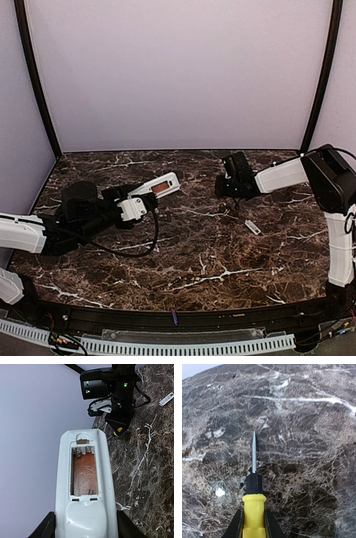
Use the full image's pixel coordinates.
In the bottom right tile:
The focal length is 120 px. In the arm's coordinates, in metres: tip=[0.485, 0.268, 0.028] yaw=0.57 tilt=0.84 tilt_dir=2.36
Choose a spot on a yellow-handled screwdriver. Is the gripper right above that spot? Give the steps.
Yellow-handled screwdriver: pixel (254, 503)
Where the gripper would land: (254, 514)
Offset right in the picture ≈ 0.003 m
Offset up in the picture ≈ 0.011 m
Picture right, in the arm's axes = (cos(yaw), sin(yaw)) = (cos(0.57), sin(0.57)) = (0.842, 0.540)
Picture up, in the arm's axes = (-sin(yaw), cos(yaw)) = (-0.540, 0.842)
Move = offset right × picture right + offset up × picture up = 0.003 × (0.842, 0.540) + 0.011 × (-0.540, 0.842) = (-0.003, 0.011) m
Goal = tip + move = (0.485, 0.268) + (-0.003, 0.011) = (0.482, 0.279) m
Distance to move = √((-0.003)² + 0.011²) = 0.011 m
Lined up (within 0.02 m)? 0.011 < 0.02, so yes
